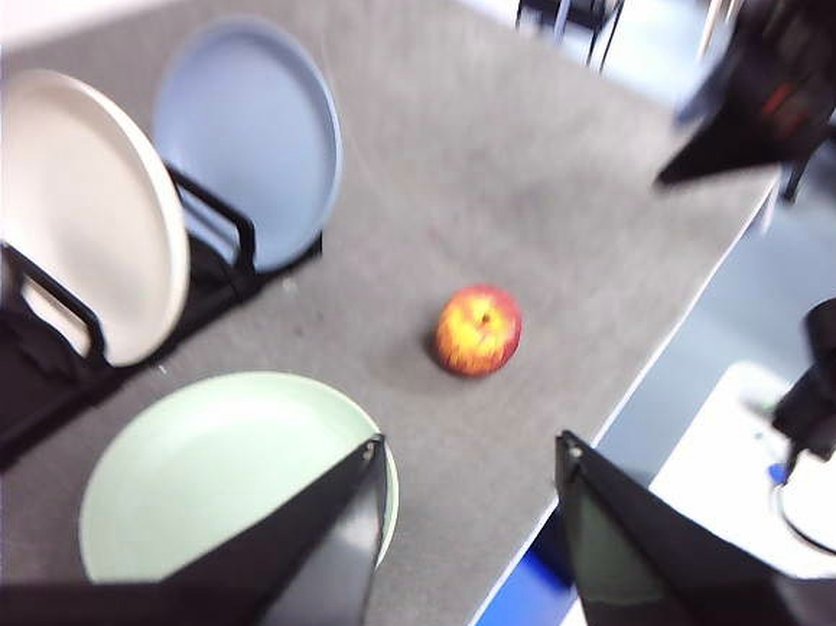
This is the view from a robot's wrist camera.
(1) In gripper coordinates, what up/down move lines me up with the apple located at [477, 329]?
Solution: 4.6 inches down
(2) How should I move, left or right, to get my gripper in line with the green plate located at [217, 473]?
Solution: left
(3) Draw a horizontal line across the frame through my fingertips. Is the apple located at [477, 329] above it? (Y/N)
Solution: Y
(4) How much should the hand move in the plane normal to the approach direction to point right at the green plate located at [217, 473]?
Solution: 7.2 inches left and 7.6 inches down
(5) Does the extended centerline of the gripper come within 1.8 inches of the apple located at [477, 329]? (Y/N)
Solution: N
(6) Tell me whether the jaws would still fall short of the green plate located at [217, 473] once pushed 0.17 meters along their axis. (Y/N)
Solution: Y
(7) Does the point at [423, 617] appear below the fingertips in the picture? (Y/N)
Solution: Y
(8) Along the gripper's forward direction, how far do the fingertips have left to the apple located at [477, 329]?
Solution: 14.9 inches
